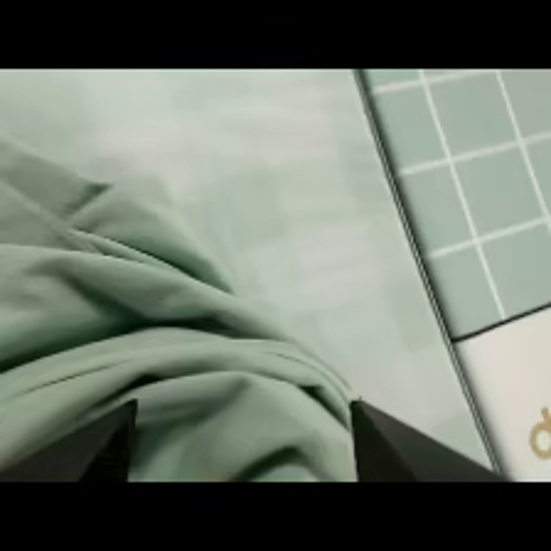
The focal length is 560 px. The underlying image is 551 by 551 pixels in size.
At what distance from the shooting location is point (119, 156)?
0.967 feet

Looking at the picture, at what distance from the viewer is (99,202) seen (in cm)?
27.8

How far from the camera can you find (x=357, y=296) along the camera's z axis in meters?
0.319

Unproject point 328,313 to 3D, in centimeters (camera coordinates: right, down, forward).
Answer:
(4.9, 0.4, 31.3)

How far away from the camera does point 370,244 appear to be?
0.325m

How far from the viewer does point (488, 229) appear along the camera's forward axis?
1.137 feet

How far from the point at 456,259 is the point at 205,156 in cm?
16.2

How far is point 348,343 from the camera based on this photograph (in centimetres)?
31.3

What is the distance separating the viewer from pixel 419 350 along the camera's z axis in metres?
0.325

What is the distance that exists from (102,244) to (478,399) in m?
0.232

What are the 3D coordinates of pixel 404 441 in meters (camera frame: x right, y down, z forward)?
(0.046, 0.038, 0.157)

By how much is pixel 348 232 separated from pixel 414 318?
0.207 feet

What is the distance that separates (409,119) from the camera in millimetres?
343

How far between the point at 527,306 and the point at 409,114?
0.138 metres

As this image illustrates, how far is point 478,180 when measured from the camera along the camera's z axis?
34.9 centimetres

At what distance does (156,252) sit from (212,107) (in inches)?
3.72

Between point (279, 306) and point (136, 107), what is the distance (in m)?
0.131

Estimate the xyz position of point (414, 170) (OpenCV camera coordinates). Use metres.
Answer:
(0.105, -0.081, 0.340)
